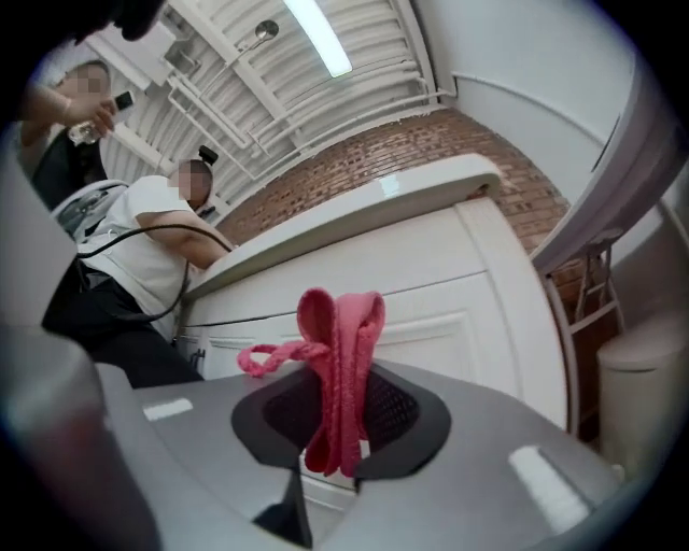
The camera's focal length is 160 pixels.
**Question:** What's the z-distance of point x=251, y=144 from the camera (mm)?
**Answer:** 1536

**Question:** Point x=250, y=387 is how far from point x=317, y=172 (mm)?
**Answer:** 1674

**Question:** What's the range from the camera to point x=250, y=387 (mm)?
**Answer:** 53

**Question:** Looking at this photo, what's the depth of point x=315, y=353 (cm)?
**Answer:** 7.5

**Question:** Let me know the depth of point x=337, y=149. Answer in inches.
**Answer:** 56.7

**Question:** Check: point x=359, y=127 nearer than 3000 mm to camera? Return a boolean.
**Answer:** True

